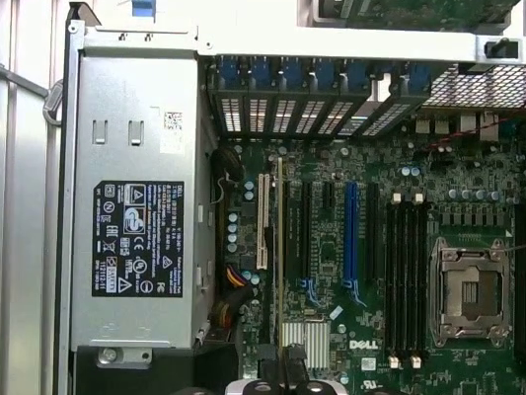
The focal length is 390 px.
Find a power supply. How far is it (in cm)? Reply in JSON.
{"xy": [135, 243], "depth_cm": 21.4}
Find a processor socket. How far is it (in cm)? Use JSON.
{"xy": [467, 286], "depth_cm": 36.3}
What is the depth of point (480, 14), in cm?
33.8
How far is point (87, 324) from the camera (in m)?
0.213
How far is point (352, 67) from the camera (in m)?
0.244
